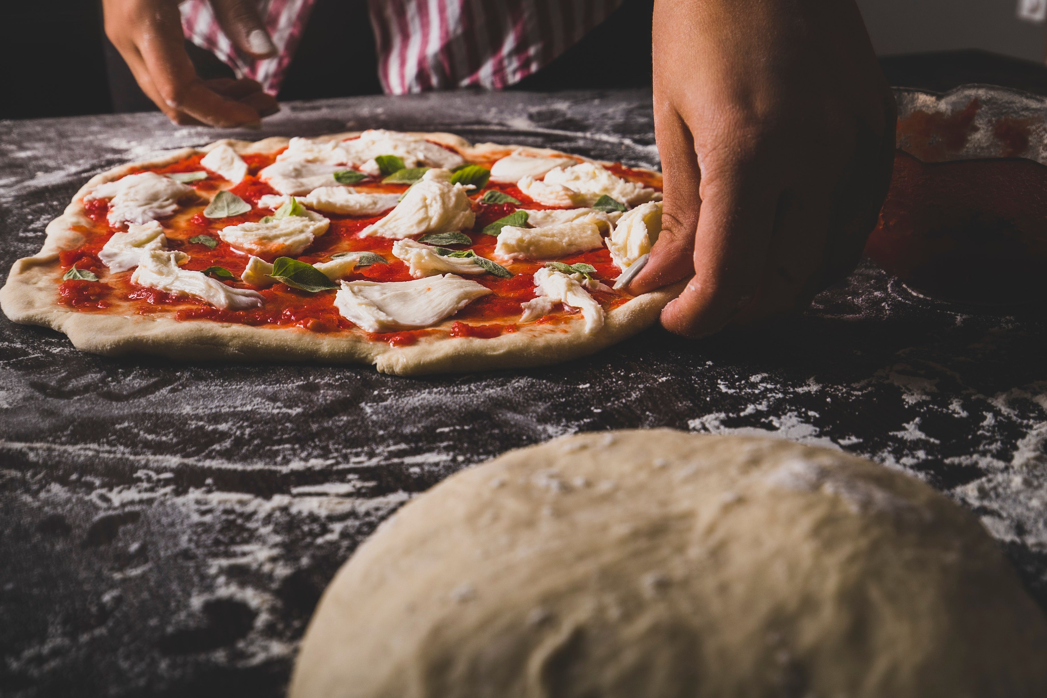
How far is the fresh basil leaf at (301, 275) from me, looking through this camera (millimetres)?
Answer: 397 millimetres
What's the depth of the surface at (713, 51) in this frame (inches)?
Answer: 12.5 inches
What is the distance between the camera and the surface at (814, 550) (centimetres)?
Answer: 23.3 centimetres
